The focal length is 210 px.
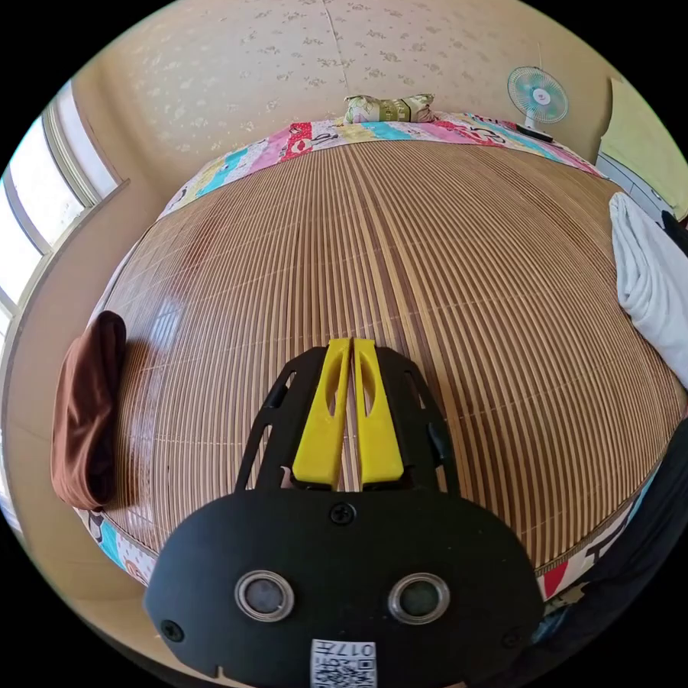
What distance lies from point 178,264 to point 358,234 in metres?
0.364

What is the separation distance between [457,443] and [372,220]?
284 millimetres

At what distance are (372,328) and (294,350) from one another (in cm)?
7.6

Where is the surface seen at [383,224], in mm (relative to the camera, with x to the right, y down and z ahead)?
(52, -162, 263)

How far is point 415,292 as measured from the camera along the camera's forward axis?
0.673ft

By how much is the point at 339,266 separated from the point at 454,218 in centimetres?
18.1

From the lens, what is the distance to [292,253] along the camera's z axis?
0.872 ft

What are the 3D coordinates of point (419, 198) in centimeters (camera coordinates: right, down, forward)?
(11.6, -22.9, 28.2)

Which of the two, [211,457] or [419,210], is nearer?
[211,457]

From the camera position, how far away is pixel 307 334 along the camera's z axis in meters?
0.208

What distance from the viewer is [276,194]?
1.253 feet

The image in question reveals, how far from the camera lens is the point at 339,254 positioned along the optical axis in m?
0.253

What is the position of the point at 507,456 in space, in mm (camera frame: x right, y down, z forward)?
(128, 89, 126)

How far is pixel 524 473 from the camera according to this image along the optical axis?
11.6cm

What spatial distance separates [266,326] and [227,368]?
62 millimetres

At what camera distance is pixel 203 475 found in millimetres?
164

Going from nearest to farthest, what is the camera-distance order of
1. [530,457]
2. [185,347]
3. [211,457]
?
[530,457]
[211,457]
[185,347]

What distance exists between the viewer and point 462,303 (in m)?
0.190

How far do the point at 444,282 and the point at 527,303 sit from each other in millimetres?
95

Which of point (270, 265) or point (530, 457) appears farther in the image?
point (270, 265)

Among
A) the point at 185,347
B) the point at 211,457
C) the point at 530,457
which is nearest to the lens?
the point at 530,457

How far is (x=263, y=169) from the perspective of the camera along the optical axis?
0.505 m

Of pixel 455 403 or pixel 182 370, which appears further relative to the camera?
pixel 182 370
